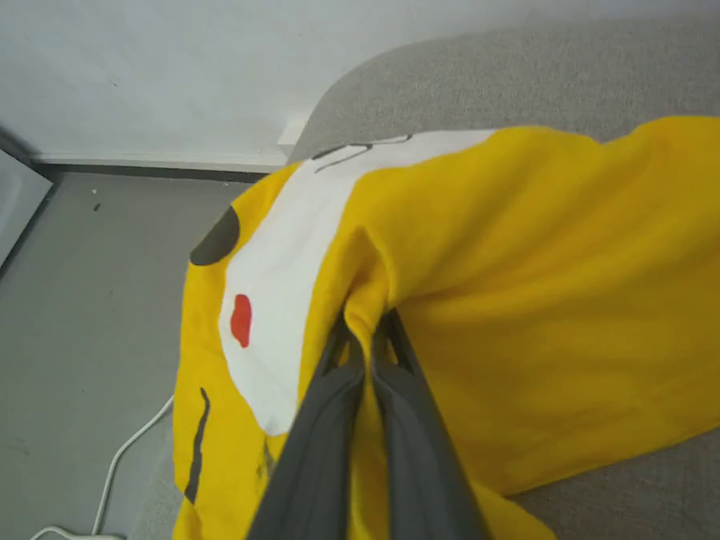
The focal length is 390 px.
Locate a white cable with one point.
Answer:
(107, 487)

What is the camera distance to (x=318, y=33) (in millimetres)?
457

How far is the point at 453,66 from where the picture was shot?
0.28 m

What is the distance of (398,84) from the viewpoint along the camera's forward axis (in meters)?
0.29

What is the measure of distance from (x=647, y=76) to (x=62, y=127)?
1223mm

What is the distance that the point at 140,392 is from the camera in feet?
2.58

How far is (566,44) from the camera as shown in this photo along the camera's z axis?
25.8 centimetres

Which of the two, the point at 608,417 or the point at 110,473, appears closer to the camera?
the point at 608,417

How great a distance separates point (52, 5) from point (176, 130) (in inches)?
10.63

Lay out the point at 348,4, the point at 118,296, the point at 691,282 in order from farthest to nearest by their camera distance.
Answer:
the point at 118,296
the point at 348,4
the point at 691,282

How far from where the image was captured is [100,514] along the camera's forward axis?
0.69 metres

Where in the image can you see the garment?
(590, 285)

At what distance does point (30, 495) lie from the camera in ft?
2.50

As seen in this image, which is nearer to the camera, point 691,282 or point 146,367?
point 691,282

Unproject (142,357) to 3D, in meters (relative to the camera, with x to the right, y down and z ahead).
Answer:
(-0.448, 0.181, 0.848)

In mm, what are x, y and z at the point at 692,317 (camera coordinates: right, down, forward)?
(115, 17, 129)

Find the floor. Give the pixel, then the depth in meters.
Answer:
(34, 314), 1.093 meters

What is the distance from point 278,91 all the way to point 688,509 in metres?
0.62

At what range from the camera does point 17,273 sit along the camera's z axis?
1172 mm

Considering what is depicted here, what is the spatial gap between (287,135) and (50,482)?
771 mm
